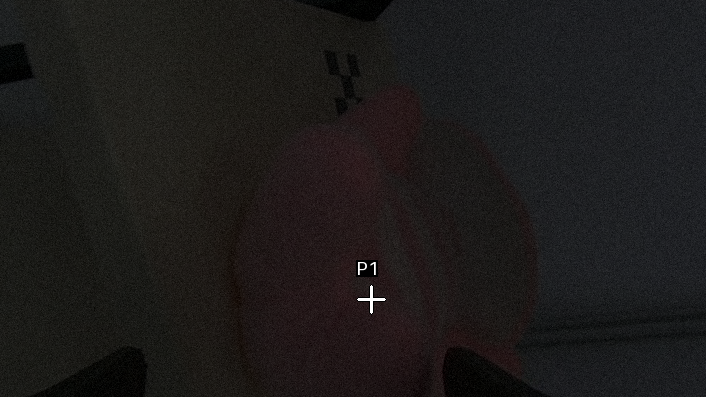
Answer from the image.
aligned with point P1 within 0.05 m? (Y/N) Y
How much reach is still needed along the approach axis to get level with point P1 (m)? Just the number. 0.018
